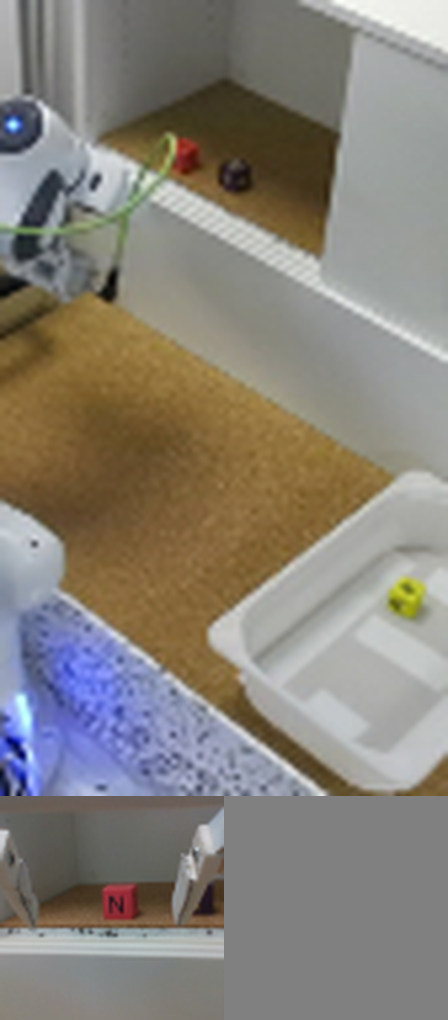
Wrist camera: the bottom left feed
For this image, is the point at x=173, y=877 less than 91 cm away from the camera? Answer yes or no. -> Yes.
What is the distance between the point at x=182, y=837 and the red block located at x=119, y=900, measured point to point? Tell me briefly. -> Somewhere around 29.4 cm.
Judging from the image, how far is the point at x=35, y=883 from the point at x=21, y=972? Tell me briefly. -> It's about 18.2 cm.
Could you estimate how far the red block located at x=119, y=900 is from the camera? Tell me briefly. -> Depth: 34.3 cm.
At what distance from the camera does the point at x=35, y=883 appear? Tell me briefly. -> 45.2 cm or so.
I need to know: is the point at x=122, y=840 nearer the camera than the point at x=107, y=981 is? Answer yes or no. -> No.
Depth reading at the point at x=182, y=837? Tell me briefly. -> Around 57.7 cm.
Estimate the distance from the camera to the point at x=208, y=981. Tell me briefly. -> 26.9 cm or so.
